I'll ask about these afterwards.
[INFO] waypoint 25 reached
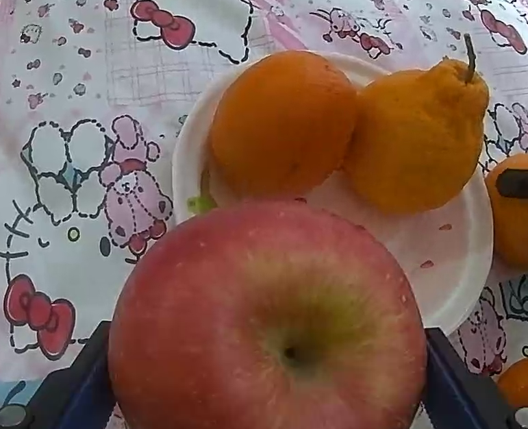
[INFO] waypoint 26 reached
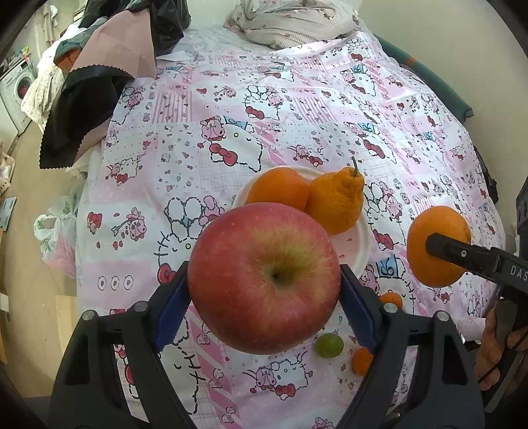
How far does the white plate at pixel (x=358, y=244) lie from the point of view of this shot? 10.7 inches
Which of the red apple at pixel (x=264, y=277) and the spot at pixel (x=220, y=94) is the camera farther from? the spot at pixel (x=220, y=94)
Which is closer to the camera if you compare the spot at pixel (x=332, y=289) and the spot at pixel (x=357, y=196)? the spot at pixel (x=332, y=289)
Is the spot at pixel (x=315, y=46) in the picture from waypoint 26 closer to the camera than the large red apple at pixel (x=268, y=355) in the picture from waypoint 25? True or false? false
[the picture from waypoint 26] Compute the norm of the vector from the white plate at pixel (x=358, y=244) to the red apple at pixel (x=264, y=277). 9.2 inches
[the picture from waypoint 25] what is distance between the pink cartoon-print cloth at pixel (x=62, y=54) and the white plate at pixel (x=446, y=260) 11.1 inches
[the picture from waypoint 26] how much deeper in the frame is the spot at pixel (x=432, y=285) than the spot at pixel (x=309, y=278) 1.8 inches
